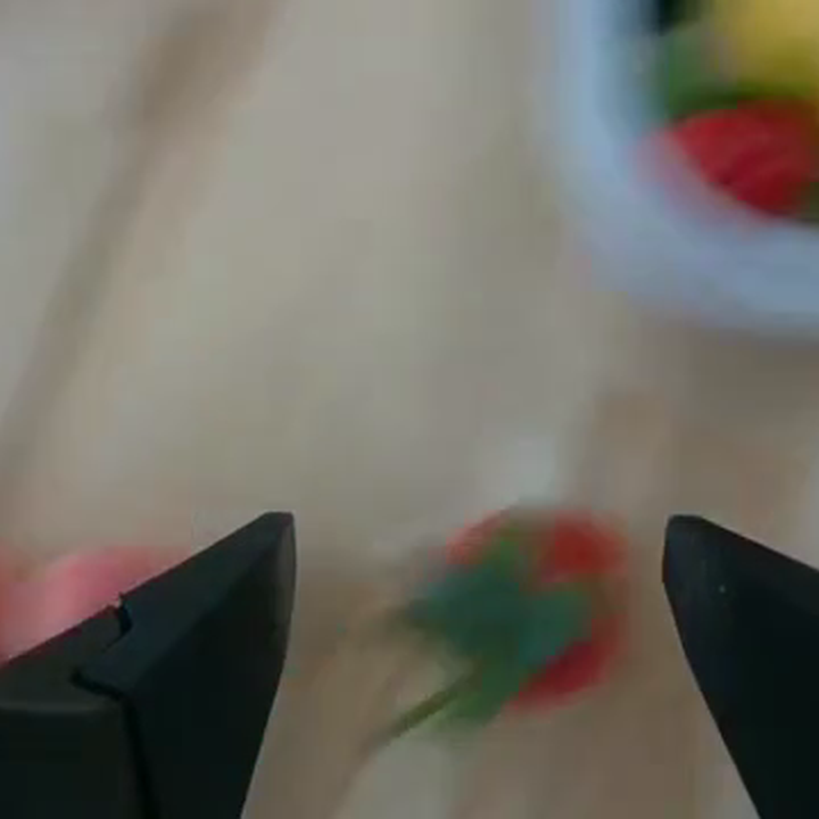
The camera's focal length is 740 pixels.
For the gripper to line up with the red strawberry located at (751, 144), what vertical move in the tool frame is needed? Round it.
6 cm up
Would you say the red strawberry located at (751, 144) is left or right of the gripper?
right
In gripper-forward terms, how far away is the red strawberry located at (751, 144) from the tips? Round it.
4 cm
